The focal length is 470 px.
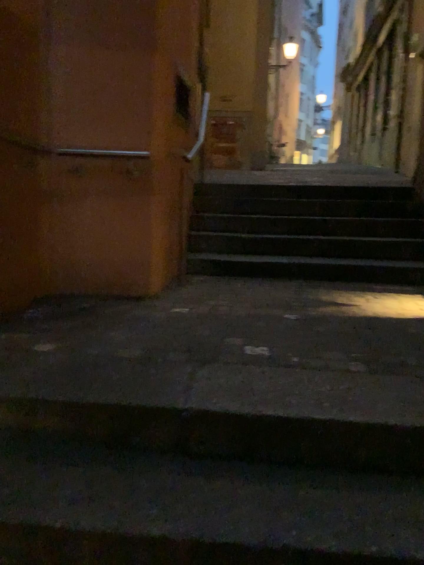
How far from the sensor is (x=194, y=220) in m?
4.19

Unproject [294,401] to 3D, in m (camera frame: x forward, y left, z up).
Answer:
(1.51, -0.26, -0.40)

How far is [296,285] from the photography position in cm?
334

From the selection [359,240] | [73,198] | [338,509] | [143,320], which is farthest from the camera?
[359,240]

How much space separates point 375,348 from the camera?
2.02m

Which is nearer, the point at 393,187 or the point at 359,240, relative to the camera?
the point at 359,240

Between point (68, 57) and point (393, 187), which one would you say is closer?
point (68, 57)

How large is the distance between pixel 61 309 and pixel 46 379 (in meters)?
0.96

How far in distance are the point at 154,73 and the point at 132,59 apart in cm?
17

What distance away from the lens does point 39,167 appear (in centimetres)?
267

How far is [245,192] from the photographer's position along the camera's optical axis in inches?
194

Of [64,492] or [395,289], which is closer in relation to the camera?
[64,492]

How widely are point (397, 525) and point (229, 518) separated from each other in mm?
424

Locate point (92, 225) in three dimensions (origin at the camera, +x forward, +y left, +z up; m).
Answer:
(2.74, 0.69, 0.30)

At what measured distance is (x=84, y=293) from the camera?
2805mm

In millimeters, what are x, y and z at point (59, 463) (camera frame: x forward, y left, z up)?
(1389, 447, -553)

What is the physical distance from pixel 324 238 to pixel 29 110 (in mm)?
2445

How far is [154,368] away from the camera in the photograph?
5.67 feet

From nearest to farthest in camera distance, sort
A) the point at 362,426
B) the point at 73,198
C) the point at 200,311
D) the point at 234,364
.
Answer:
the point at 362,426 < the point at 234,364 < the point at 200,311 < the point at 73,198

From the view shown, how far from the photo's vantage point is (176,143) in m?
3.40

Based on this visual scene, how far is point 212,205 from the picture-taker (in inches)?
180

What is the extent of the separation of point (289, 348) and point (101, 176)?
1488mm

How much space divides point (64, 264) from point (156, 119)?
1020 mm
